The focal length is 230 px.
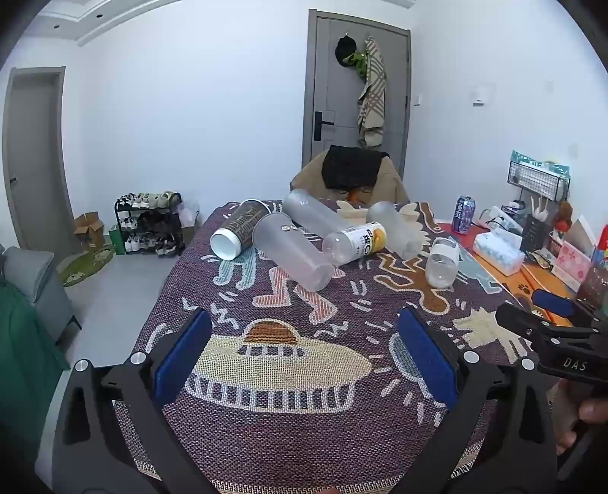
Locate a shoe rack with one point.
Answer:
(150,224)

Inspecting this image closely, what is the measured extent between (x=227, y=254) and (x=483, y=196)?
1.274m

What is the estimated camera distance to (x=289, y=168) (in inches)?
71.06

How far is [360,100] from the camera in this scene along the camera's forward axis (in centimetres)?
155.4

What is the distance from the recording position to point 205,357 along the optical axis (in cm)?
23.5

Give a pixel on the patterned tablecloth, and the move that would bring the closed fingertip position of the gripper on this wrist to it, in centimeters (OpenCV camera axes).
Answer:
(289,437), offset (-1.4, 14.9, 3.4)

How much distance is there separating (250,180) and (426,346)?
188.3 centimetres

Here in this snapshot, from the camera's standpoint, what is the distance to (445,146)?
126.5 cm

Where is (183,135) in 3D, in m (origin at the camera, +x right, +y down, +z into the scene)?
(-0.974, -0.873, 1.560)

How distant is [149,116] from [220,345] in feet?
6.705

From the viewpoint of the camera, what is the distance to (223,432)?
16.1 cm

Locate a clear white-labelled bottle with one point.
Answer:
(443,262)

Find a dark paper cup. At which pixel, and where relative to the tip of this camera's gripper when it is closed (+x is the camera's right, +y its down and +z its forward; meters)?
(238, 232), offset (-0.122, -0.056, 0.291)

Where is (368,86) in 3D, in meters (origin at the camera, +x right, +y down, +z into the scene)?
(0.486, -1.180, 1.419)

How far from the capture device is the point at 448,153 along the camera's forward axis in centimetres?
124.1

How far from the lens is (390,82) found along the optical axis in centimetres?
150.4

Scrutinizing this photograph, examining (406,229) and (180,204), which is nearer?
(406,229)

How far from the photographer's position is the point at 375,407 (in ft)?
0.634

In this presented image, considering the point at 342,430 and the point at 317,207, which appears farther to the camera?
the point at 317,207

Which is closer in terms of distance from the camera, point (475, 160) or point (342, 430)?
point (342, 430)

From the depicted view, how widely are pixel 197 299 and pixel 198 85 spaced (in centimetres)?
182.4

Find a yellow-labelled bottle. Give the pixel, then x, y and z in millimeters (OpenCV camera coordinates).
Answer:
(355, 243), at (94, 0, 416)
